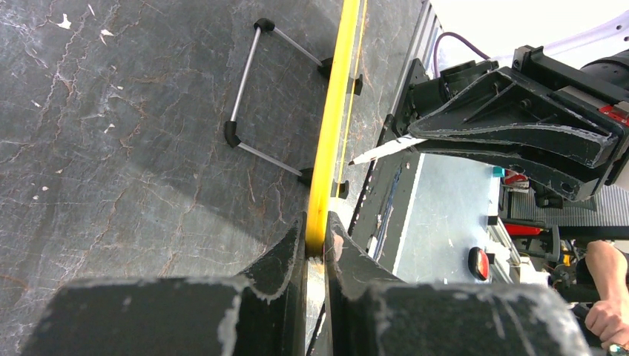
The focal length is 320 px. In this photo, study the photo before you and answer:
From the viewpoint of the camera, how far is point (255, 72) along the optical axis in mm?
346

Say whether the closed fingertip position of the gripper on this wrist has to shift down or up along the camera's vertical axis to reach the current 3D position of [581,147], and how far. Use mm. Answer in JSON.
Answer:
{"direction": "up", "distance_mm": 37}

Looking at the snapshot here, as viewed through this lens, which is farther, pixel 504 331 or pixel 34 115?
pixel 34 115

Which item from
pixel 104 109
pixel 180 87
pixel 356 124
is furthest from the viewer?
pixel 356 124

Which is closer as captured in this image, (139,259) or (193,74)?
(139,259)

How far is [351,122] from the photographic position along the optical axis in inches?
18.35

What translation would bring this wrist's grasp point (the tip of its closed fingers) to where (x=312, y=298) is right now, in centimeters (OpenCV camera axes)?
(0.1, -0.3, -10.8)

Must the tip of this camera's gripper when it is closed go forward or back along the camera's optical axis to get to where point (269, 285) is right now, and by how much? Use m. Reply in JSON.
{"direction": "back", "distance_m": 0.078}

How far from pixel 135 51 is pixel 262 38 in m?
0.14

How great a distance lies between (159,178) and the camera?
261 mm

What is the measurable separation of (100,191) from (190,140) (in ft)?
0.27

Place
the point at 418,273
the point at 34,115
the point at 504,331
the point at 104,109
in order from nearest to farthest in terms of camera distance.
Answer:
the point at 504,331
the point at 34,115
the point at 104,109
the point at 418,273

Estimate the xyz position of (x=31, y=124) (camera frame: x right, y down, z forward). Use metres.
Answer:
(-0.187, -0.035, 0.206)

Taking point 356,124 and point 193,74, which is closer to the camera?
point 193,74

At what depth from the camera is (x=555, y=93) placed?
0.21 m

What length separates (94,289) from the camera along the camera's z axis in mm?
35

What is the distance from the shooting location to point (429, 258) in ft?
1.95

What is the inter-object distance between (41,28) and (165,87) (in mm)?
84

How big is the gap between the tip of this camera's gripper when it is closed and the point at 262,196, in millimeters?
194

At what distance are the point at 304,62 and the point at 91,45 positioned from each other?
0.755 ft

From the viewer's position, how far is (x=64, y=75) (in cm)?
22.2

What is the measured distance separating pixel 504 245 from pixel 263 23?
93.5 cm

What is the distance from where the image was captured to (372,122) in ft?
1.66

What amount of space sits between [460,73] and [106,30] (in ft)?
1.55

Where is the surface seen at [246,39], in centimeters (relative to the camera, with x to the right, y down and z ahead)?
(-7.8, -14.9, 34.1)

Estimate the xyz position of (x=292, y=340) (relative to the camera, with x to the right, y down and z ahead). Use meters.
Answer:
(-0.005, 0.031, 0.061)

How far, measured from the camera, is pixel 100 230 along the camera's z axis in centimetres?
22.8
